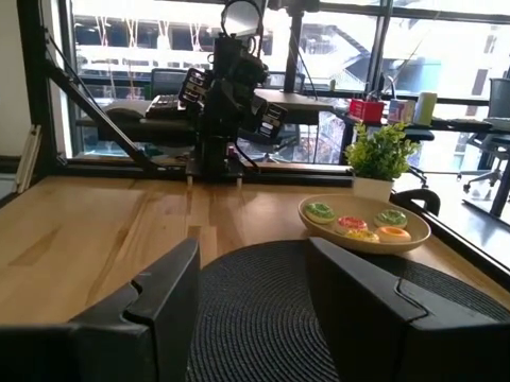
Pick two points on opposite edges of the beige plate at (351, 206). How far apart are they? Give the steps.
Physical size ≈ 19.1 cm
Opposite edges: (299, 212), (427, 237)
Size in pixels = √((427 − 299)² + (237 − 212)²) = 130 px
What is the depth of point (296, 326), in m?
0.35
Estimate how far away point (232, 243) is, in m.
0.51
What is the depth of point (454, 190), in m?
3.37
